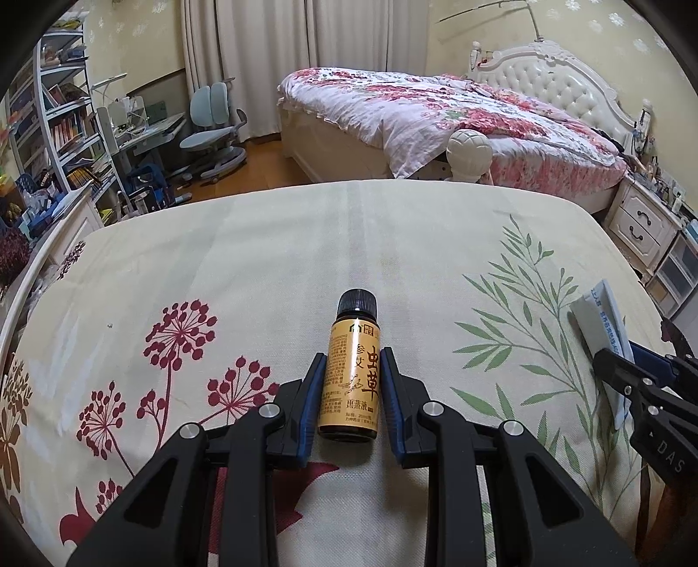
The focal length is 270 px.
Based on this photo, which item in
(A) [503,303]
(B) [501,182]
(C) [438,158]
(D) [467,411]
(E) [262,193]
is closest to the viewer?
(D) [467,411]

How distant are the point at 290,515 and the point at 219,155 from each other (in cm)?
246.4

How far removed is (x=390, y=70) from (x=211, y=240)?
3.077 meters

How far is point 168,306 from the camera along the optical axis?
6.21 inches

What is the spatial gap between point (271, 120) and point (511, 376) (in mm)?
2812

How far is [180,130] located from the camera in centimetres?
171.3

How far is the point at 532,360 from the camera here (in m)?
0.124

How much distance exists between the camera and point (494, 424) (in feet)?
0.339

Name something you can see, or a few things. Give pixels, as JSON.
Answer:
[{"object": "amber glass bottle", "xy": [351, 380]}]

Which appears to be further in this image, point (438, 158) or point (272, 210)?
point (438, 158)

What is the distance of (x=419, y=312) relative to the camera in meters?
0.149

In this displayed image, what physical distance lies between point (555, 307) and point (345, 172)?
874 mm

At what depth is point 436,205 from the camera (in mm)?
225

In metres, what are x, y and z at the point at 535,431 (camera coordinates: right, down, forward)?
(0.092, 0.069, 0.097)

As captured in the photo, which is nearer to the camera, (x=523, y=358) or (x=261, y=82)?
(x=523, y=358)

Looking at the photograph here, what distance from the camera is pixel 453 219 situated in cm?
21.1

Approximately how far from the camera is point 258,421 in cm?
6.9

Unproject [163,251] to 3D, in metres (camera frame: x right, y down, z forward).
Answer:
(-0.171, -0.039, 0.199)
